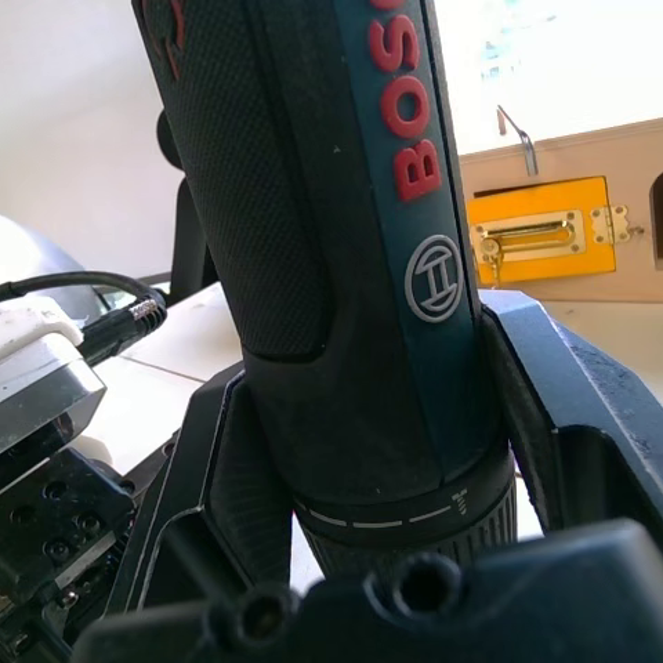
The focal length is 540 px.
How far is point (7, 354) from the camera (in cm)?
11.8
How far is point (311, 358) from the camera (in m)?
0.07
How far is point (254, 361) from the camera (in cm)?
7.4
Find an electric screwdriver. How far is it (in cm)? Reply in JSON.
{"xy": [305, 107], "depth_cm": 5.6}
